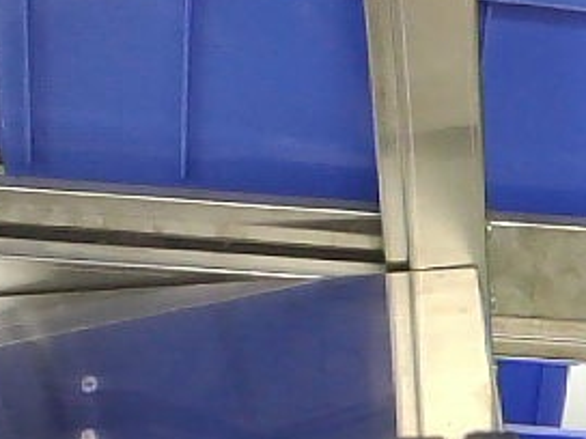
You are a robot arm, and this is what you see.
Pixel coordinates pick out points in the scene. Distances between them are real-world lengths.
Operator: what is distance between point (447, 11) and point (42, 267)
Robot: About 28.7 cm.
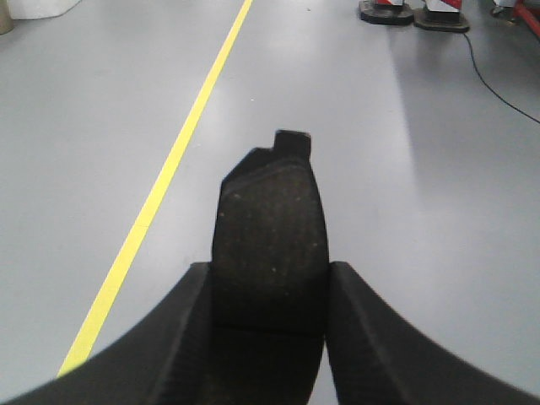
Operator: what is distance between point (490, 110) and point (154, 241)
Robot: About 173.2 cm.
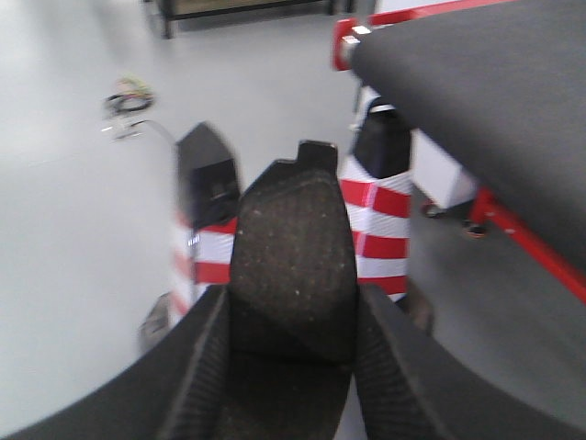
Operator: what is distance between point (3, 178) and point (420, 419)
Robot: About 192.6 cm.
